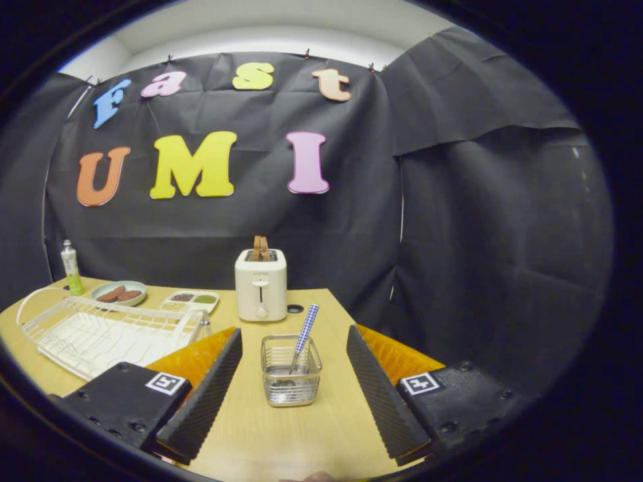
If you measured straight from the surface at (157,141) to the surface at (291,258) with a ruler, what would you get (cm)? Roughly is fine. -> 80
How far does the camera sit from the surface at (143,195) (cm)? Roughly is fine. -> 61
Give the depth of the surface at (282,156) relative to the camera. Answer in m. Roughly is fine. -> 0.77
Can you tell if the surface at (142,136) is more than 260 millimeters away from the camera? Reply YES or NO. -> YES
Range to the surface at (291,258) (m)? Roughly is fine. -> 0.82
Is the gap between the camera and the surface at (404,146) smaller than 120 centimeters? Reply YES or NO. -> YES
